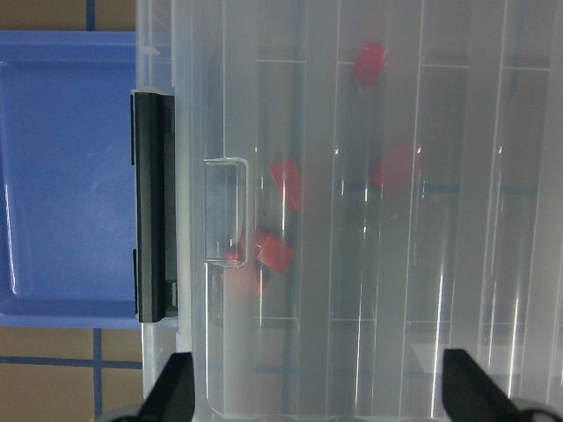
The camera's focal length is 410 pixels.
Operator: What's the camera depth reading for the point at (41, 247)?
Options: 1474 millimeters | 483 millimeters | 701 millimeters | 1016 millimeters
Robot: 483 millimeters
Operator: What's the camera depth reading for the point at (18, 115)?
Options: 464 millimeters | 232 millimeters | 928 millimeters
Robot: 464 millimeters
Operator: What's the camera depth reading for the point at (151, 258)?
Options: 733 millimeters | 466 millimeters | 296 millimeters
Robot: 296 millimeters
Operator: What's the camera depth reading for the point at (122, 119)?
Options: 853 millimeters | 465 millimeters
Robot: 465 millimeters
Operator: What's the camera depth reading for the point at (166, 265)?
Options: 490 millimeters | 301 millimeters | 185 millimeters | 796 millimeters
Robot: 301 millimeters
Operator: What's the camera depth reading for the point at (156, 205)?
Options: 297 millimeters | 542 millimeters
Robot: 297 millimeters
Operator: What distance is the point at (130, 209) from the camera at?
Options: 468 millimeters | 332 millimeters
Robot: 468 millimeters
